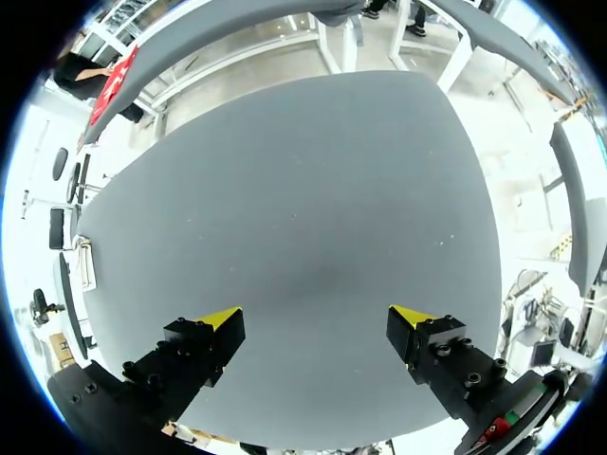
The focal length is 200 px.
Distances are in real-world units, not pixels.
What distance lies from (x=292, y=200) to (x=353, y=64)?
90.4cm

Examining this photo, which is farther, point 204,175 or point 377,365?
point 204,175

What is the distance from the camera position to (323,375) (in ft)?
0.776

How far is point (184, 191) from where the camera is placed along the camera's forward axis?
0.274 m

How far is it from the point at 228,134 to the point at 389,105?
258mm

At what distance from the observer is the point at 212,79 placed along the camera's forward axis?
1159 mm

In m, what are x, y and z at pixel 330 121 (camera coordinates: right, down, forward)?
(0.023, -0.162, 0.255)

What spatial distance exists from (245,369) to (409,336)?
27.9 cm

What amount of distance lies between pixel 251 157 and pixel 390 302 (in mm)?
274

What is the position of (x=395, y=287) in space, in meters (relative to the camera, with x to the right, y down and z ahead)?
(0.104, 0.067, 0.234)

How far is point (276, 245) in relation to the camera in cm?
25.3

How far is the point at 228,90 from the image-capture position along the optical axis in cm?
112.8

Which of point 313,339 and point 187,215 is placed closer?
point 313,339

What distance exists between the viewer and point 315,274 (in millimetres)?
246

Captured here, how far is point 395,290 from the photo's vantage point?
23.4cm

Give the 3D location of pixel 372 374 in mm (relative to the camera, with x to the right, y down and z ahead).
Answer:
(84, 202, 229)

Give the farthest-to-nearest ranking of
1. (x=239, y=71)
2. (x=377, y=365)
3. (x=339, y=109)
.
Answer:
(x=239, y=71) > (x=339, y=109) > (x=377, y=365)

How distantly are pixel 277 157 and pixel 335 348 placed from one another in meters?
0.271

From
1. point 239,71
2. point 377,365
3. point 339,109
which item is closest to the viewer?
point 377,365

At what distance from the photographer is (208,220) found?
0.266 meters

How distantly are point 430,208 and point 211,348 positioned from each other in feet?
0.898

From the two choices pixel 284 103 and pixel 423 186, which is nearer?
pixel 423 186

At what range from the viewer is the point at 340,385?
0.233 metres
